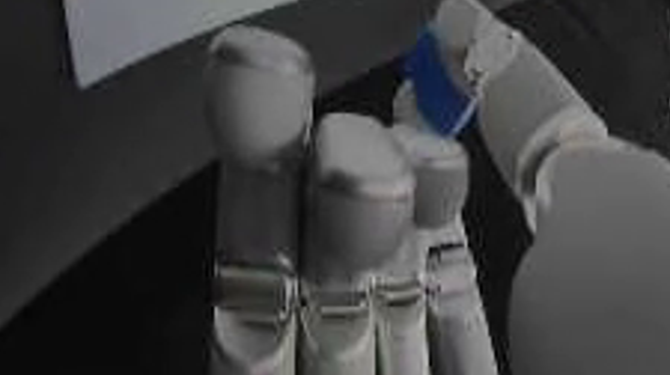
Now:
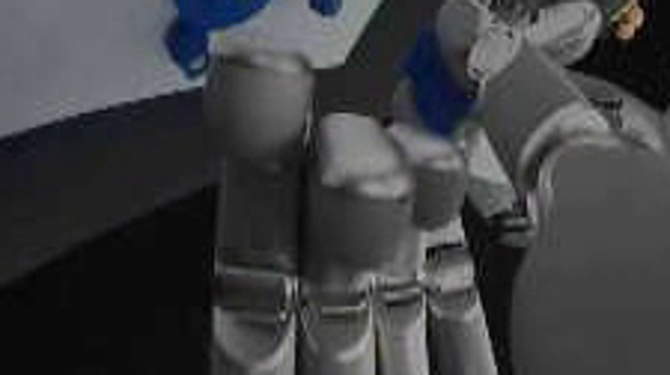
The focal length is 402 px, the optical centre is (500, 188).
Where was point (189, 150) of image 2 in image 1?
[421, 13]
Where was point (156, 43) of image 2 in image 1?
out of view
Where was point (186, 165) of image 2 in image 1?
[414, 26]
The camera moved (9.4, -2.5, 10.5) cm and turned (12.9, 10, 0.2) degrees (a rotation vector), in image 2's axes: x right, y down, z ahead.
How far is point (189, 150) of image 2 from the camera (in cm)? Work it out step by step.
Match in image 1: (421, 13)
Lens distortion: too large to triangulate
Depth ≈ 24.0 cm
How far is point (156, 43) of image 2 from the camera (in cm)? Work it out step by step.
Match in image 1: out of view, so can't triangulate
Depth ≈ 15.2 cm
